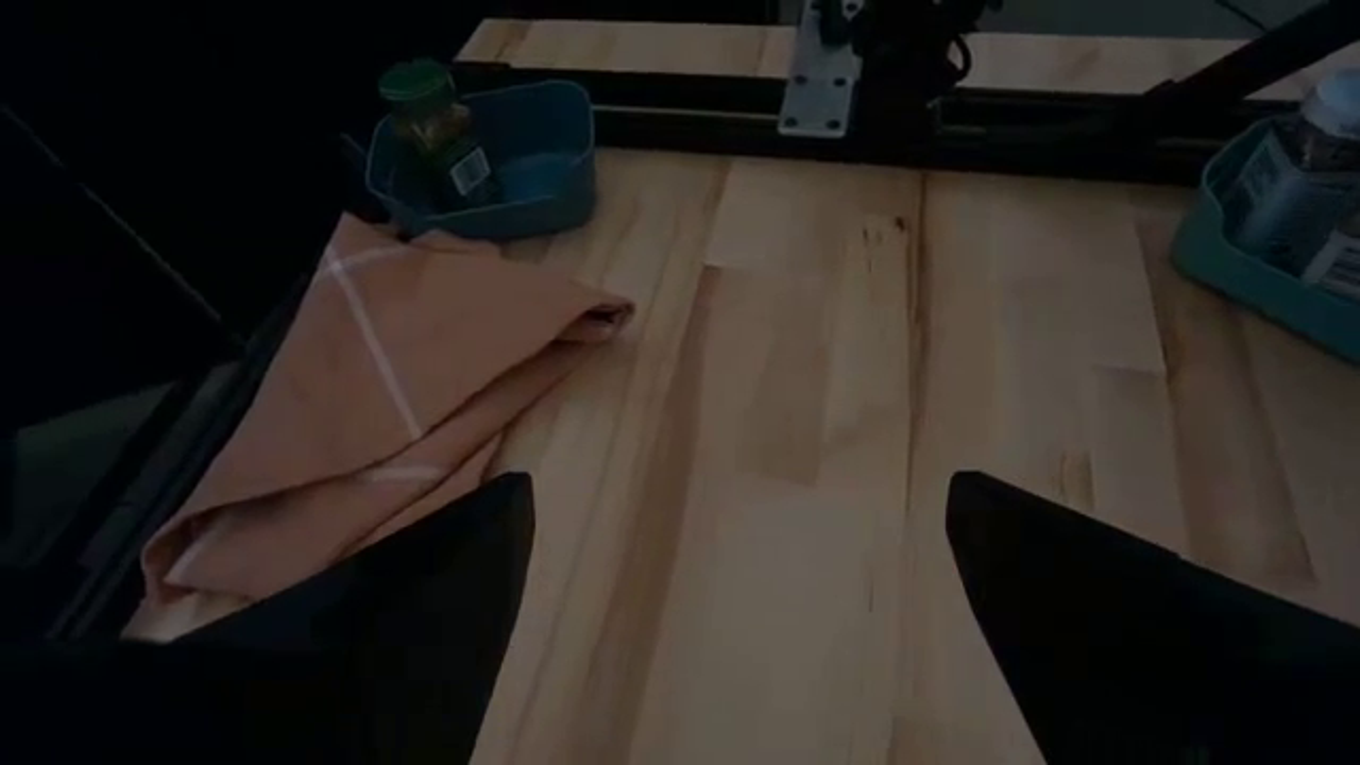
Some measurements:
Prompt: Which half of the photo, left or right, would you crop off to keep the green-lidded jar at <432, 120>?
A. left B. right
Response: B

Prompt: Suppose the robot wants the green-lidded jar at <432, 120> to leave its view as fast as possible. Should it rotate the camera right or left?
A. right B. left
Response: A

